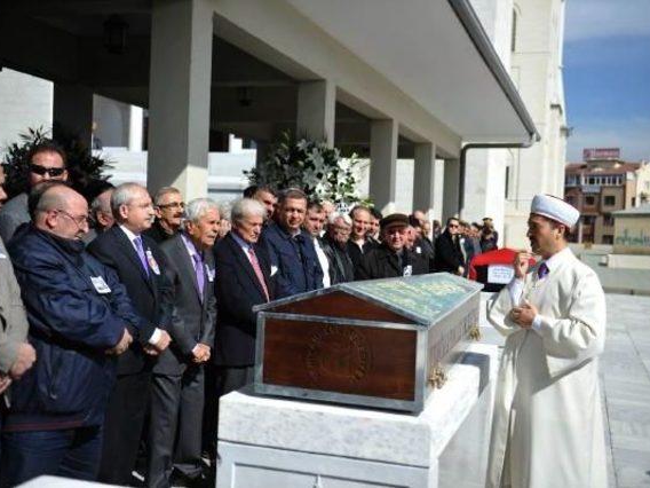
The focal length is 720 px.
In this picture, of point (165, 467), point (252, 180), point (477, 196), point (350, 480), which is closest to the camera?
point (350, 480)

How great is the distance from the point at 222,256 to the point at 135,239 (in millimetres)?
622

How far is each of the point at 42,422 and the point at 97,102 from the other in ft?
101

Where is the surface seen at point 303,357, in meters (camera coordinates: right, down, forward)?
(-0.09, 0.47, 2.98)

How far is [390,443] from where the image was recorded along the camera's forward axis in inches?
109

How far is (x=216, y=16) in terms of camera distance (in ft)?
23.4

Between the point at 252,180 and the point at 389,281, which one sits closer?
the point at 389,281

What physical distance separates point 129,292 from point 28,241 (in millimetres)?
904

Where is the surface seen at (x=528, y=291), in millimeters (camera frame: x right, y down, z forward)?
(1091, 255, 3878)

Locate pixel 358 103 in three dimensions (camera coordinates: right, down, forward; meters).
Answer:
(0.58, -2.41, 12.42)

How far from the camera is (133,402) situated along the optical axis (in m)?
4.29

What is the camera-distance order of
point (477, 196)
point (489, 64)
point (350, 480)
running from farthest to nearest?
1. point (477, 196)
2. point (489, 64)
3. point (350, 480)

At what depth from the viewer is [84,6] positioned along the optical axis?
7.40 meters

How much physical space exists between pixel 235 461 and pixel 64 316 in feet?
3.31

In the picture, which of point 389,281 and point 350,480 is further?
point 389,281

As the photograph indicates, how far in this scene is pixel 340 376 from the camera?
292cm

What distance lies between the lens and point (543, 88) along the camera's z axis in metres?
45.0

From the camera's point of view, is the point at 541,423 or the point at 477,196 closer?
the point at 541,423

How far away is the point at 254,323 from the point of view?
4652mm

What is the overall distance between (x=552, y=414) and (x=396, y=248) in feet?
12.7

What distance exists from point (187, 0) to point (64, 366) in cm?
433

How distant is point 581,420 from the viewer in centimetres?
361

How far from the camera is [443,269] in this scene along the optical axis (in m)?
11.7
